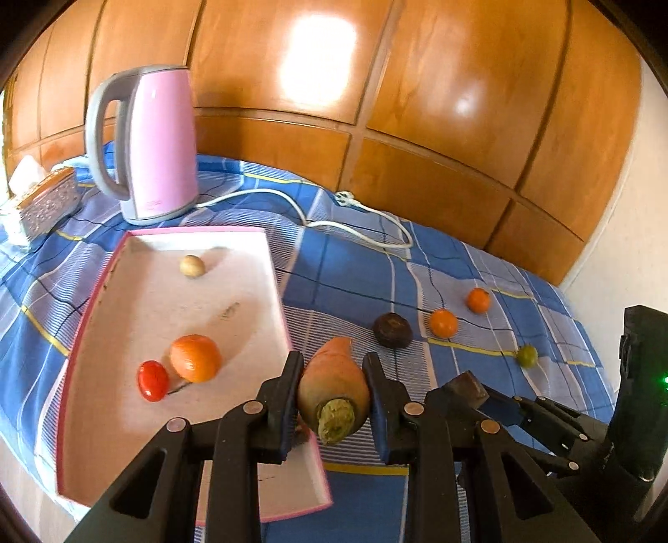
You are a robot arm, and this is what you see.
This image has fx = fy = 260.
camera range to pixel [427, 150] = 43.5cm
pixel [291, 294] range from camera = 28.1cm
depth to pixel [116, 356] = 15.9cm
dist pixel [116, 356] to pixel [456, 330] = 35.9cm
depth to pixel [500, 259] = 57.4cm
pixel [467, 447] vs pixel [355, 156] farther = Pixel [355, 156]
